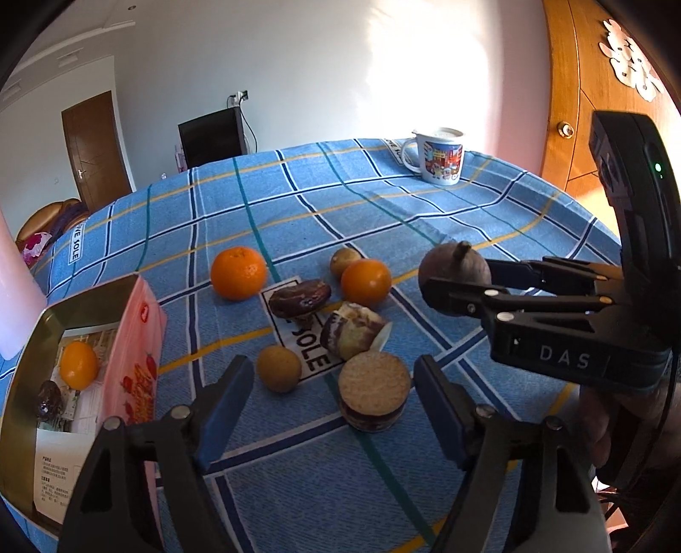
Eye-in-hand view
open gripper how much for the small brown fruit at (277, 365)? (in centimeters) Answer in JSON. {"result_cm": 2.5}
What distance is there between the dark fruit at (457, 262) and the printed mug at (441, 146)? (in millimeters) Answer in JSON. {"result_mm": 328}
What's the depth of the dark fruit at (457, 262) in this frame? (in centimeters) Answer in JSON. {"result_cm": 13.8}
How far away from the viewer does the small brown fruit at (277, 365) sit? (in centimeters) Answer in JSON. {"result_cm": 13.2}
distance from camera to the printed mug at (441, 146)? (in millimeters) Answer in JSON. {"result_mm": 355}
